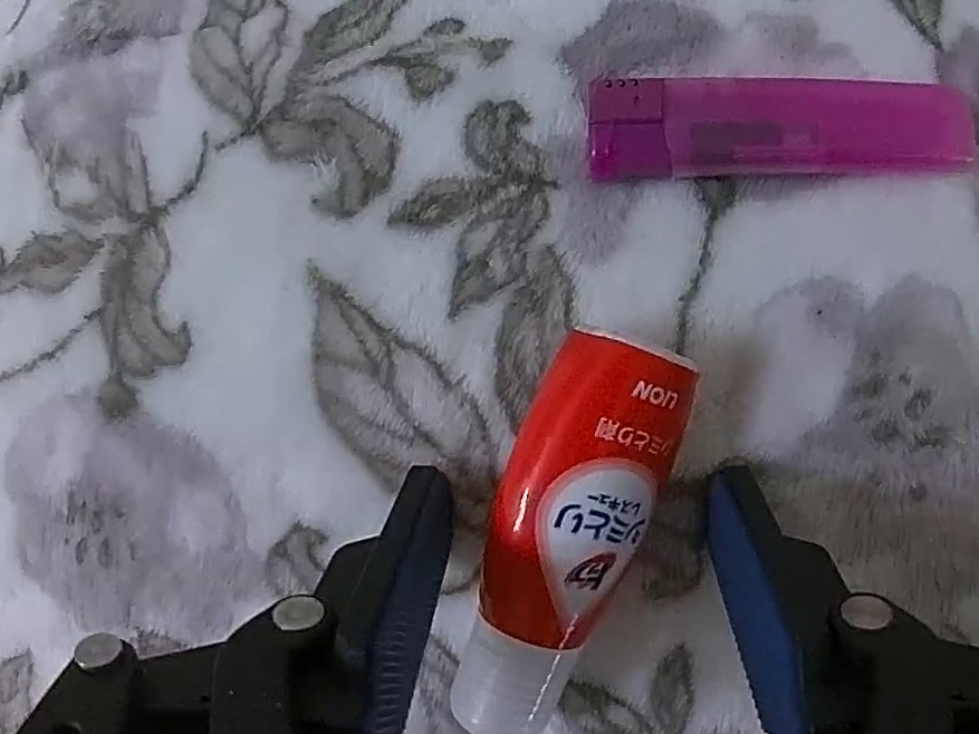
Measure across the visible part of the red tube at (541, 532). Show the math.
Actual size: about 2.4 cm
Endpoints: (489, 511), (628, 567)
Apparent size = sqrt((628 - 489)^2 + (567 - 511)^2) = 150 px
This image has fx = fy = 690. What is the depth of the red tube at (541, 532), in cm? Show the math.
Depth = focal length * actual size / apparent size = 690 * 2.4 / 150 = 11.0 cm
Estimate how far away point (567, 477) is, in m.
0.104
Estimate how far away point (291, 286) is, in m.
0.131
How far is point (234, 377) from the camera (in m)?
0.129
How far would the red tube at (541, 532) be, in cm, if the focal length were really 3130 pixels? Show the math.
Depth = focal length * actual size / apparent size = 3130 * 2.4 / 150 = 50.1 cm
